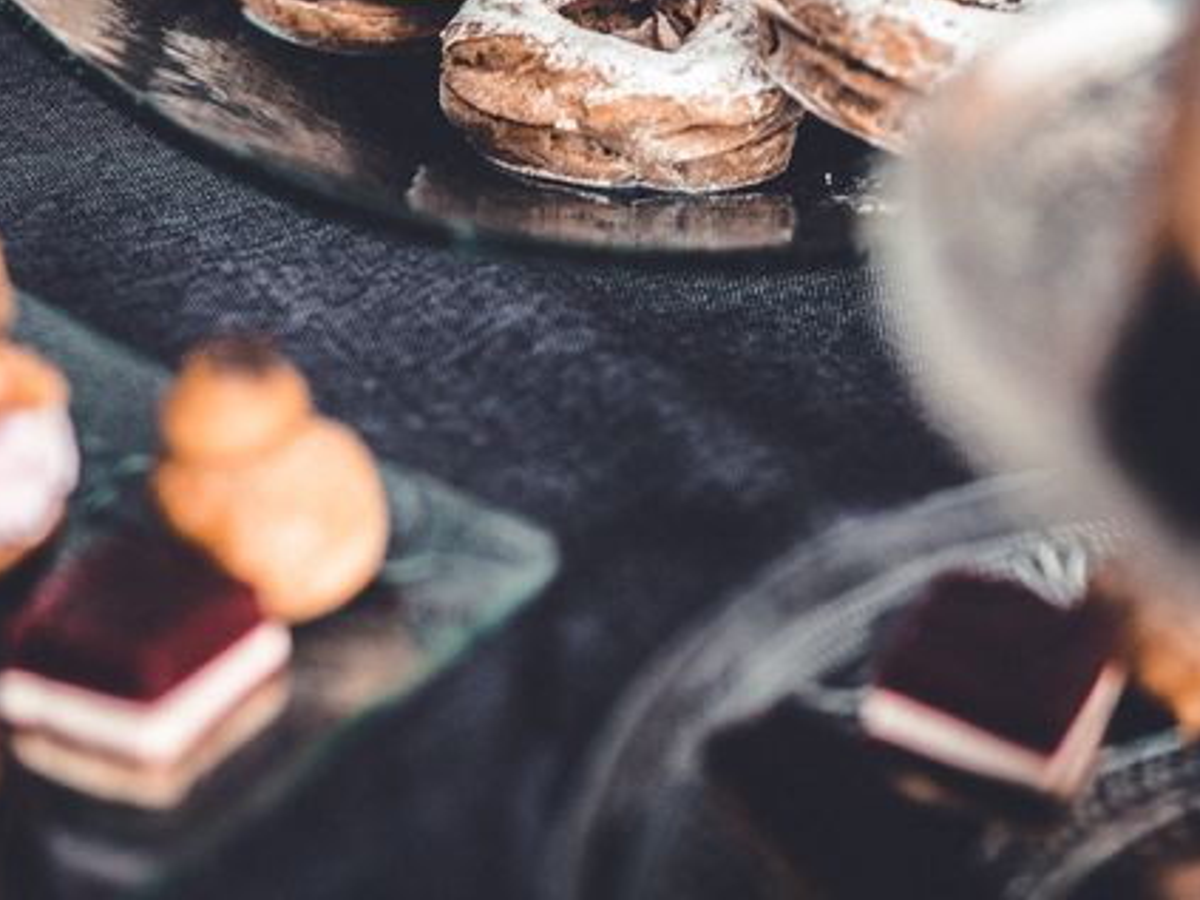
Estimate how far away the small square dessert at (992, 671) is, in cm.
87.4
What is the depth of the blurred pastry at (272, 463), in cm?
88.4
